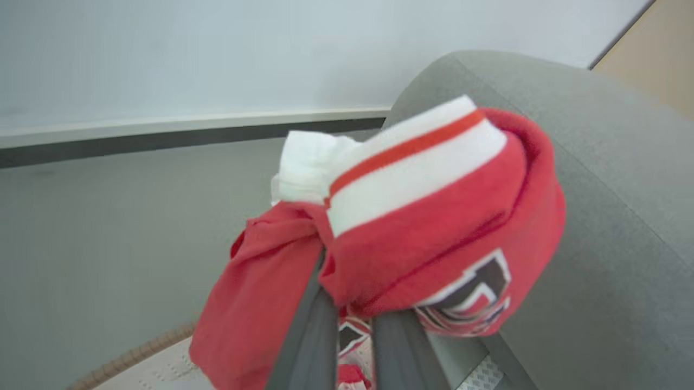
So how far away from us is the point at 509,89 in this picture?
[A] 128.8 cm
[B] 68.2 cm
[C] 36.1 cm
C

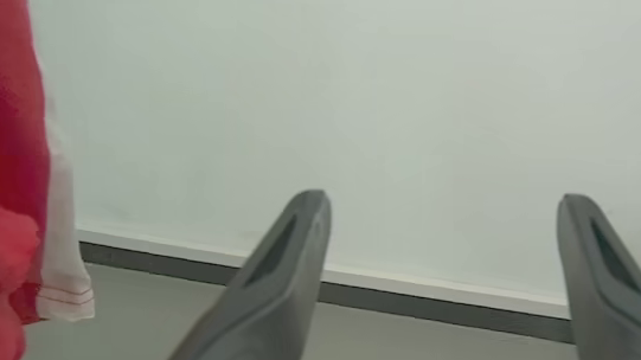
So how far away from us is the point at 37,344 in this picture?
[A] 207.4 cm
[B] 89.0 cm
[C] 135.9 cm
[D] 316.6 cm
B

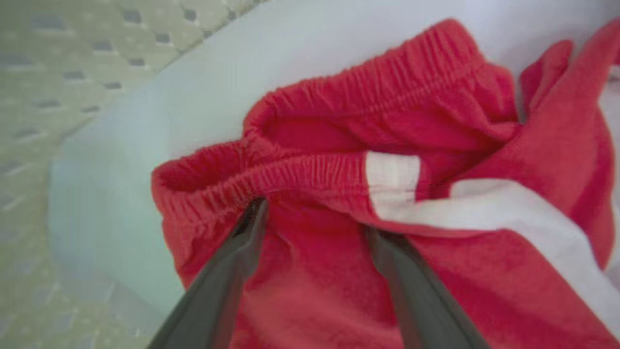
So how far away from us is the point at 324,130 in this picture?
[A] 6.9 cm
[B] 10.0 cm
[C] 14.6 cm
B

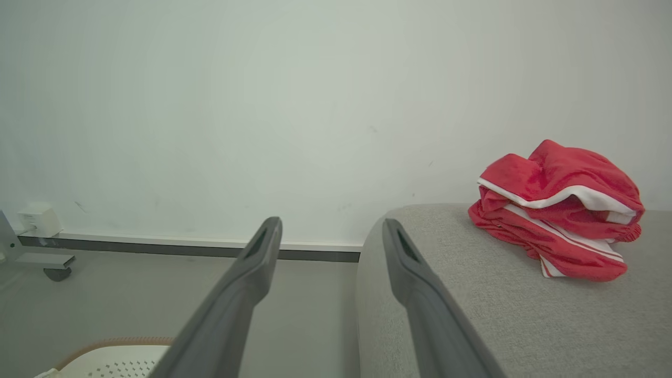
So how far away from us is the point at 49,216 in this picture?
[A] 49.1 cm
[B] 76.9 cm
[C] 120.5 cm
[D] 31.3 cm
B

